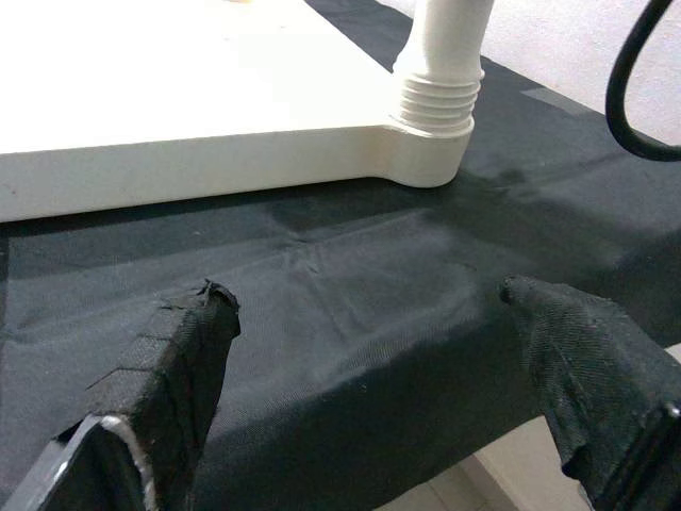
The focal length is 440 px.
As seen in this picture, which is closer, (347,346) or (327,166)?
(347,346)

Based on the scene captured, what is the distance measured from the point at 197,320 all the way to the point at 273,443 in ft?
0.281

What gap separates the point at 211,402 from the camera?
0.088 m

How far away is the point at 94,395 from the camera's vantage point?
6.3cm

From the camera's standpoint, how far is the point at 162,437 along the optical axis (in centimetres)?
6.8

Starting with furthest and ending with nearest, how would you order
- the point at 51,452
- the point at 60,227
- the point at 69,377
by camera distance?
the point at 60,227 > the point at 69,377 > the point at 51,452

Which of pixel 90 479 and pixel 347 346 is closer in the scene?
pixel 90 479

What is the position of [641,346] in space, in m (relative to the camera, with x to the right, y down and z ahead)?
(0.048, 0.015, 0.069)

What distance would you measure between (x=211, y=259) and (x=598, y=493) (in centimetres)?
16.7

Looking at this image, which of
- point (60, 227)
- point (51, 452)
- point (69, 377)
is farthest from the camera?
point (60, 227)

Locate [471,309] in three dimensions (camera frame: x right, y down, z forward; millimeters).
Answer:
(57, 25, 190)

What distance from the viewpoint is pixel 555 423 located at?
0.079 metres

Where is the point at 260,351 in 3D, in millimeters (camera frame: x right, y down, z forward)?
(-31, 38, 164)

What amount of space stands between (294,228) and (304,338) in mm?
69

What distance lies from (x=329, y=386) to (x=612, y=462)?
0.338 feet

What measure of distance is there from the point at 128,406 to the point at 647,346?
8.0 centimetres

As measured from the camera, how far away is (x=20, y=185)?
192 millimetres

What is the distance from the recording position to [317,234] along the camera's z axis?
220mm

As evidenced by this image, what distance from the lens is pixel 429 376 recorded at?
0.181 metres

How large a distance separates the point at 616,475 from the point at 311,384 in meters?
0.106

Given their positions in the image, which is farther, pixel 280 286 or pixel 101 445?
pixel 280 286

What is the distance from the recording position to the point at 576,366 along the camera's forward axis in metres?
0.076

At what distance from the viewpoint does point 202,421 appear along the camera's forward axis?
0.274 ft
